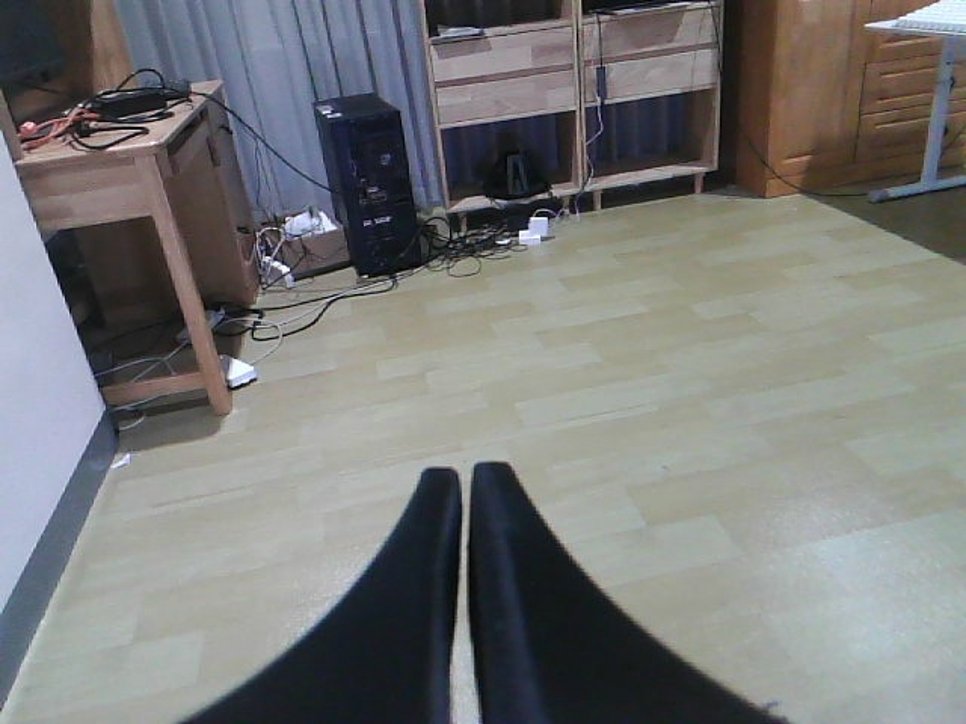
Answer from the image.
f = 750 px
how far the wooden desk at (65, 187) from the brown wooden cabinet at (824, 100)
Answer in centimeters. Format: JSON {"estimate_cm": 269.4}
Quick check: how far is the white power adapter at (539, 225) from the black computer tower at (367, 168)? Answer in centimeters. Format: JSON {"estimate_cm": 72.8}
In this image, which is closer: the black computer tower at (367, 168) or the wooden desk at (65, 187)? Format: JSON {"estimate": "wooden desk"}
